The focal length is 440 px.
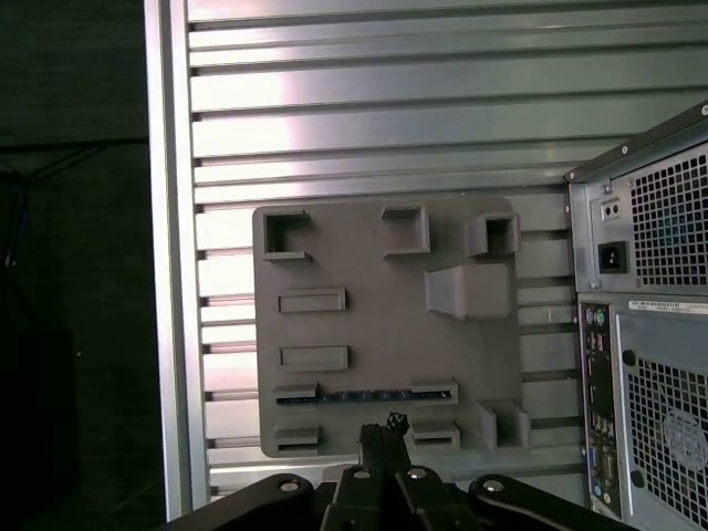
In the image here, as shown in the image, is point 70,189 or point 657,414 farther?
point 70,189

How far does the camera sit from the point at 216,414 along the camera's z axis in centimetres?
36.8

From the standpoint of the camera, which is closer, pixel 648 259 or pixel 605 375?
pixel 648 259

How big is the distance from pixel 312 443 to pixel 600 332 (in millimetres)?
235

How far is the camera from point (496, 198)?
37.1 cm

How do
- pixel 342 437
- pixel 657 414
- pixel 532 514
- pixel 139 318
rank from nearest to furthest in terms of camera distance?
pixel 532 514
pixel 657 414
pixel 342 437
pixel 139 318

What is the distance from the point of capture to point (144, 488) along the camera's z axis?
1.145m

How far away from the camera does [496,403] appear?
359mm

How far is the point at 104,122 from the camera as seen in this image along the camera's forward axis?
123.0 centimetres

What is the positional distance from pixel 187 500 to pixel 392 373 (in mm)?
203

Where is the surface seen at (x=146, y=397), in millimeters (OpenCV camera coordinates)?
(-546, 335, 1156)

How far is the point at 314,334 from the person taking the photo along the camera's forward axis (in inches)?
14.26

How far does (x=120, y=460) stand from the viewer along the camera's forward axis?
3.775ft

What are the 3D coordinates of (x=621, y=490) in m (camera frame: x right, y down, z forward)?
(0.193, 0.158, 0.311)

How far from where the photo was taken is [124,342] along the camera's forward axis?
1.169m

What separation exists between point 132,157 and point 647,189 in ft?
4.045

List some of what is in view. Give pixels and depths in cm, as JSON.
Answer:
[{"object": "ram", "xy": [365, 394], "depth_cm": 35.4}, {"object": "grey fixture", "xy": [376, 292], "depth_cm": 36.4}, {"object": "floor", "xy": [77, 278], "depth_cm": 118.5}]

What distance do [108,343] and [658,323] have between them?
1.246m
